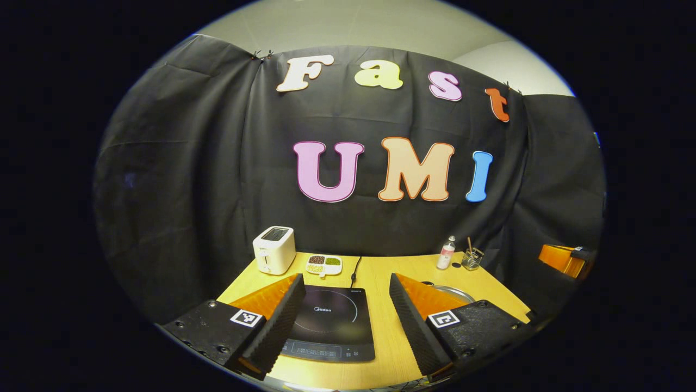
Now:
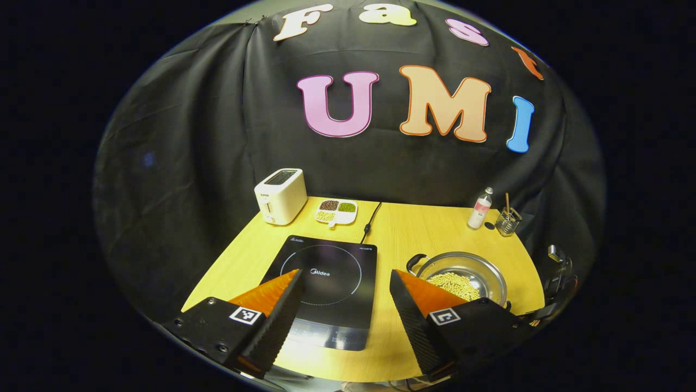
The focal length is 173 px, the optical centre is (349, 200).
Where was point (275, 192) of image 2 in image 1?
[274, 247]
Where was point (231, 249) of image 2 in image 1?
[230, 293]
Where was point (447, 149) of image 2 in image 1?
[416, 209]
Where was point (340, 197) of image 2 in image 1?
[325, 253]
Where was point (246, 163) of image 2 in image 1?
[238, 216]
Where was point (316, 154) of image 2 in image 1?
[304, 215]
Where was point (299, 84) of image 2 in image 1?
[295, 147]
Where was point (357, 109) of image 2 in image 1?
[344, 178]
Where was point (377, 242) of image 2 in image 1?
[363, 286]
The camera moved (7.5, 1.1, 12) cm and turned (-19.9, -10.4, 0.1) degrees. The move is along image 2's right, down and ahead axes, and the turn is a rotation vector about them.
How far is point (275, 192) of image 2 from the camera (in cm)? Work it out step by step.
In image 1: (274, 247)
Lens distortion: too large to triangulate
Estimated depth ≈ 52.6 cm
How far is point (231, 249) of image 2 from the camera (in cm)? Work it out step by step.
In image 1: (230, 293)
Lens distortion: too large to triangulate
Estimated depth ≈ 47.9 cm
